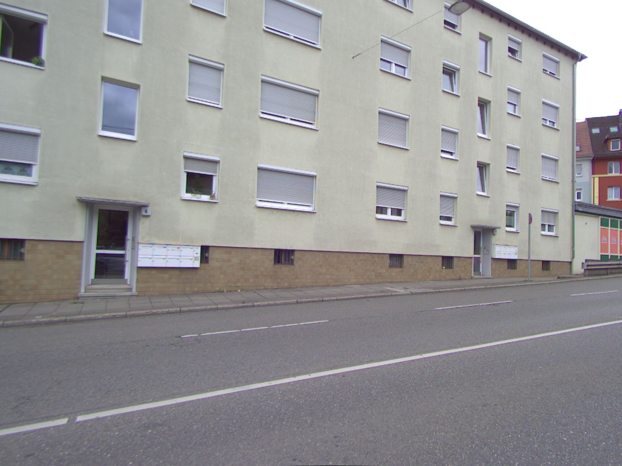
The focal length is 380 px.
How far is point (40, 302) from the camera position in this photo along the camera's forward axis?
994cm

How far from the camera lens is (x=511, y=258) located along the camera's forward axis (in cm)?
1909

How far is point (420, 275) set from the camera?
16.2 m

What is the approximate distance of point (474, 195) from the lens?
58.2 feet

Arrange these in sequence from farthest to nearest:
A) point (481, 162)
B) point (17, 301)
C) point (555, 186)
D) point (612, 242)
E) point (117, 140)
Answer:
1. point (612, 242)
2. point (555, 186)
3. point (481, 162)
4. point (117, 140)
5. point (17, 301)

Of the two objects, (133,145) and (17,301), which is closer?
(17,301)

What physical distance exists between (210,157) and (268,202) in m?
2.32

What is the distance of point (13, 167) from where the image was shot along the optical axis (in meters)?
10.3

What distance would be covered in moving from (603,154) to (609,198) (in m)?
5.91

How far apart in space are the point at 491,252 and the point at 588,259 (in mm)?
5466

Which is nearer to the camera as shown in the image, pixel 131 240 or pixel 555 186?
pixel 131 240

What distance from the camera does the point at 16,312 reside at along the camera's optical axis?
885 cm

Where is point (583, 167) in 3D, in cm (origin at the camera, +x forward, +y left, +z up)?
(5215, -3863, 899)

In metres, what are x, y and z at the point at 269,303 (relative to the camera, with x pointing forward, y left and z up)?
(10.43, 1.10, -1.83)

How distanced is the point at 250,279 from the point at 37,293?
18.5 feet

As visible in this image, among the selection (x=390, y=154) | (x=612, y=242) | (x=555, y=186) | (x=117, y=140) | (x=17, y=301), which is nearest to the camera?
(x=17, y=301)

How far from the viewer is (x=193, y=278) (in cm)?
1196

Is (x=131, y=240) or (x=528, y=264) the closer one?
(x=131, y=240)

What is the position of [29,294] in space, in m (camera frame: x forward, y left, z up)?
(10.18, 7.13, -1.50)

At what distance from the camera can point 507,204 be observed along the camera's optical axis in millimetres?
19030

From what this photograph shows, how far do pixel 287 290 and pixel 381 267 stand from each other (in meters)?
4.49

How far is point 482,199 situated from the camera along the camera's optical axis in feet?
59.0

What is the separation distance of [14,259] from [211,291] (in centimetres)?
490
